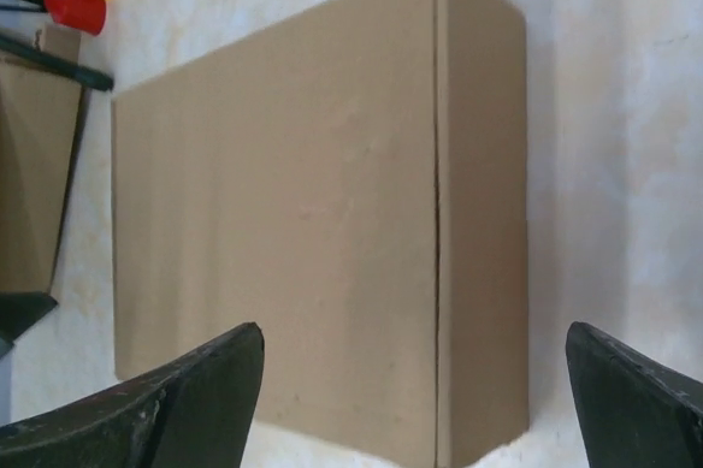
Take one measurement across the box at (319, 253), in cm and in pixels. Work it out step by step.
Physical size: about 18.0 cm
Edges: (318, 7), (321, 437)
Apparent size = sqrt((321 - 318)^2 + (437 - 7)^2) = 430 px
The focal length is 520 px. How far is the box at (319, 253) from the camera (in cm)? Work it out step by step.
Distance = focal length * physical size / apparent size = 520 * 18.0 / 430 = 21.8 cm
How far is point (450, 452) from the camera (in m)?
0.178
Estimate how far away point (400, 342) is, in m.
0.191
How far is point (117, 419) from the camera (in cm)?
7.9
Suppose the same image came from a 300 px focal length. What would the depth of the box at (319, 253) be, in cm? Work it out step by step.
Distance = focal length * physical size / apparent size = 300 * 18.0 / 430 = 12.6 cm
